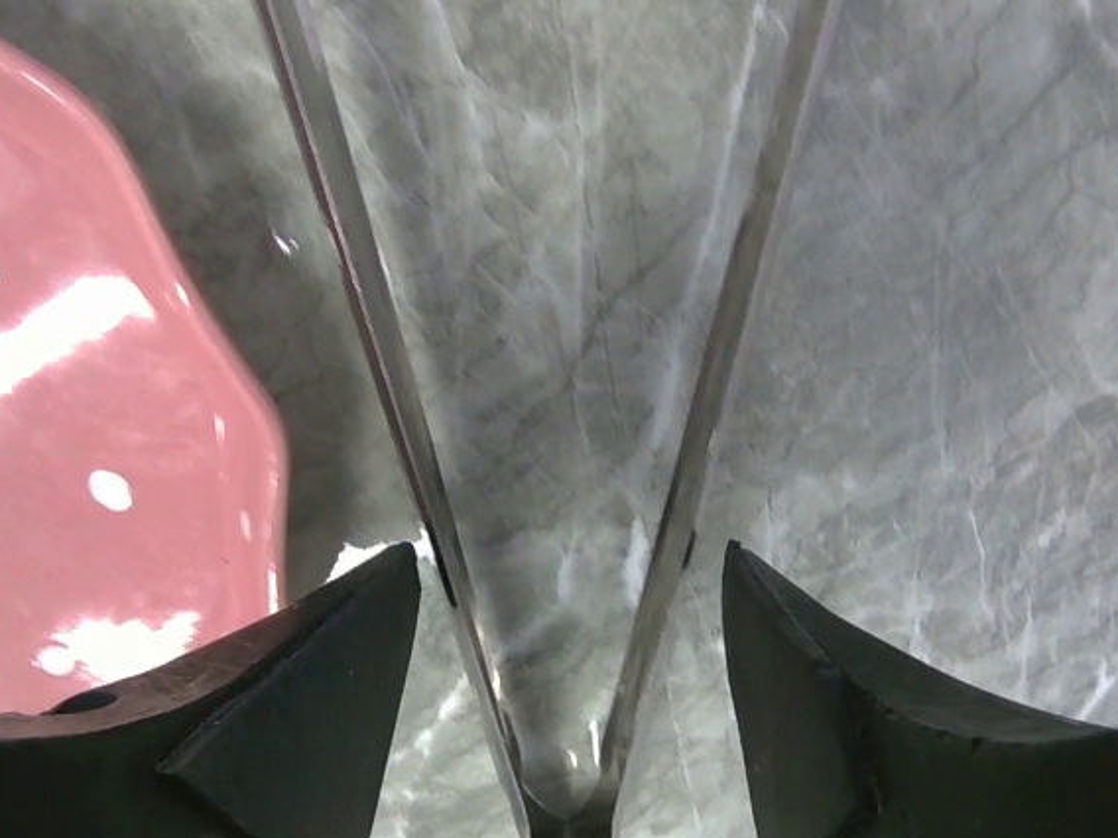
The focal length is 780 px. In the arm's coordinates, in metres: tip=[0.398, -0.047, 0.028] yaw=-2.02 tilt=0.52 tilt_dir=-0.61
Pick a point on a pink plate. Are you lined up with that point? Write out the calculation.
Pink plate: pixel (87, 435)
Spot straight below the gripper: (561, 525)
Gap right in the picture ~ -0.085 m
Gap up in the picture ~ 0.028 m
Picture right, in the arm's axes = (cos(yaw), sin(yaw)) = (cos(-2.02), sin(-2.02)) = (-0.434, -0.901)
Picture up, in the arm's axes = (-sin(yaw), cos(yaw)) = (0.901, -0.434)
Move = gap right * picture right + gap up * picture up = -0.085 * (-0.434, -0.901) + 0.028 * (0.901, -0.434) = (0.062, 0.064) m
Target = tip + move = (0.398, -0.047) + (0.062, 0.064) = (0.460, 0.017) m
Length of the move = sqrt(0.062**2 + 0.064**2) = 0.089 m
Lined up (within 0.02 m)? 0.089 >= 0.02, so no
